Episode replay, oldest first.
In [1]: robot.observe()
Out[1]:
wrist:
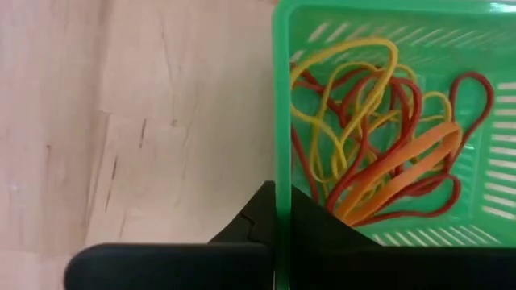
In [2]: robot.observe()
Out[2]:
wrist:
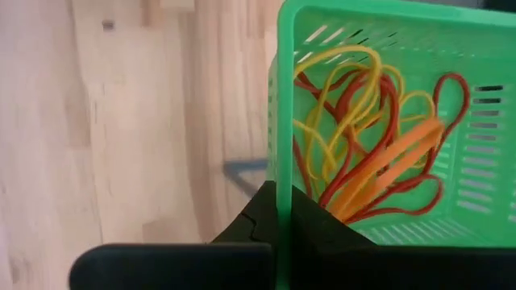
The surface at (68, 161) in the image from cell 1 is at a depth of 11.9 centimetres.
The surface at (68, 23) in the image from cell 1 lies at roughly 11.1 centimetres from the camera.
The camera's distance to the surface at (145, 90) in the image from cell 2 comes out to 32.2 centimetres.
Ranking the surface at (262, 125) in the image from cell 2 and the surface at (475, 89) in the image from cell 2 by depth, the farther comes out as the surface at (262, 125) in the image from cell 2.
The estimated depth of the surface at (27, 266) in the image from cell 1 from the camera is 12.3 centimetres.
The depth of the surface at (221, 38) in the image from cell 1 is 12.1 centimetres.
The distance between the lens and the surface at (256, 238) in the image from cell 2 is 6.1 centimetres.
